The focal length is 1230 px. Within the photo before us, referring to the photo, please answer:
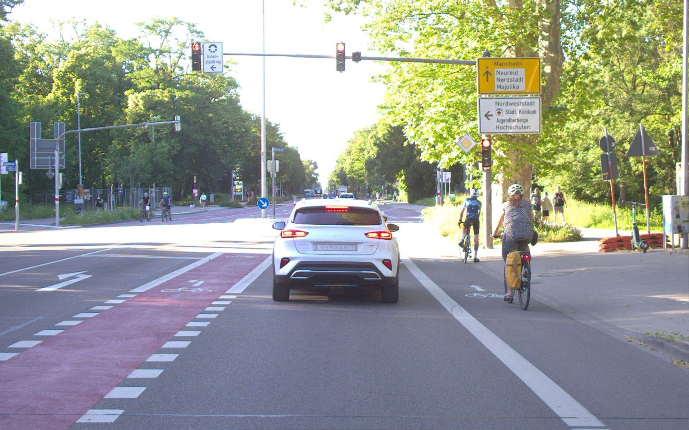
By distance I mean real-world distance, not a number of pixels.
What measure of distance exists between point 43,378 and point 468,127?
27485mm

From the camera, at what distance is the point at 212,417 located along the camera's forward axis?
8.48m

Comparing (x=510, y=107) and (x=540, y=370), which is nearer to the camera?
(x=540, y=370)

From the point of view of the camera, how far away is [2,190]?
77945mm

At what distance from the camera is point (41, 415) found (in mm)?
8476

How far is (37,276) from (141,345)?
1057 centimetres

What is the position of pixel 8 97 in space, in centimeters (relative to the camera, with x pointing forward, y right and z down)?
(7782, -2113, -712)

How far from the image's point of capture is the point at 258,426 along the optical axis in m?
8.13

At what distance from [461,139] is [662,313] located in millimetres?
24171

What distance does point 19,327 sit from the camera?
14.0 m

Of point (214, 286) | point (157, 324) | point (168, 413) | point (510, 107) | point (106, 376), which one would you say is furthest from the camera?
point (510, 107)

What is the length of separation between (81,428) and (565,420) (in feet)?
10.8

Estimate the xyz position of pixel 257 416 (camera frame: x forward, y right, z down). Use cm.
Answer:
(845, -58, 141)

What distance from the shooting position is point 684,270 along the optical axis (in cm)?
2242

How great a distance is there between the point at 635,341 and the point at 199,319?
5.15 meters

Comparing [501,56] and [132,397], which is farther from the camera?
[501,56]

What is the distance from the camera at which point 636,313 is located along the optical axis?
16.3m

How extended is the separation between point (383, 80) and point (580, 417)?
102 ft

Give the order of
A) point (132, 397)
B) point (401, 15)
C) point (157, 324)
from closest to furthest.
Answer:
point (132, 397) → point (157, 324) → point (401, 15)

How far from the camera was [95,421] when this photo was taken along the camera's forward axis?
8.27 meters

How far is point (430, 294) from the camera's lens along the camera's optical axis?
19.7 meters

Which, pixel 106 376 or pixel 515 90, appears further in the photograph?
pixel 515 90

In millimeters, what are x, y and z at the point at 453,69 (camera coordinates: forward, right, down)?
(38923, 3530, -4446)
